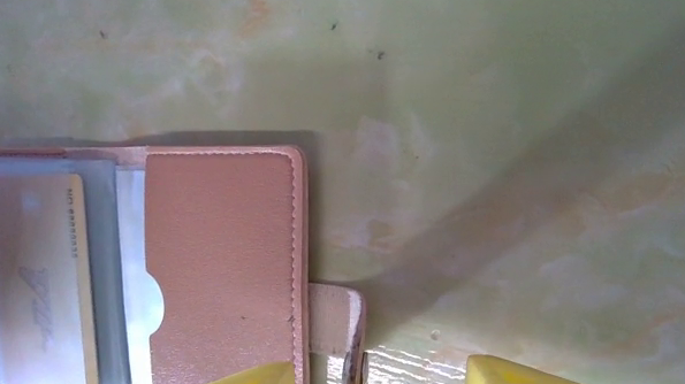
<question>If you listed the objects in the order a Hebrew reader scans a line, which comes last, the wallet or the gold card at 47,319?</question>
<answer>the gold card</answer>
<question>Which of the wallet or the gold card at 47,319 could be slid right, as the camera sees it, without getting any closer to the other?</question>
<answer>the wallet</answer>
